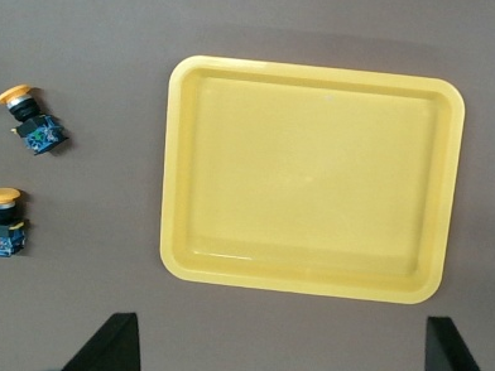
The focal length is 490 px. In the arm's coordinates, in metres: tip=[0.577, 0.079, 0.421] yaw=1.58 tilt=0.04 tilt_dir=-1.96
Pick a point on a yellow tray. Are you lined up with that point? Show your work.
Yellow tray: pixel (310, 181)
Going straight down, the gripper lands at: (322, 165)
Gap right in the picture ≈ -0.015 m
Gap up in the picture ≈ -0.019 m
Picture right, in the arm's axes = (cos(yaw), sin(yaw)) = (cos(1.58), sin(1.58)) = (-0.009, 1.000)
Picture up, in the arm's axes = (-sin(yaw), cos(yaw)) = (-1.000, -0.009)
Move = gap right * picture right + gap up * picture up = -0.015 * (-0.009, 1.000) + (-0.019) * (-1.000, -0.009) = (0.019, -0.015) m
New position = tip + move = (0.577, 0.079) + (0.019, -0.015) = (0.596, 0.064) m
Length of the move = sqrt(0.019^2 + (-0.015)^2) = 0.024 m
Lined up (within 0.02 m)? 0.024 >= 0.02, so no
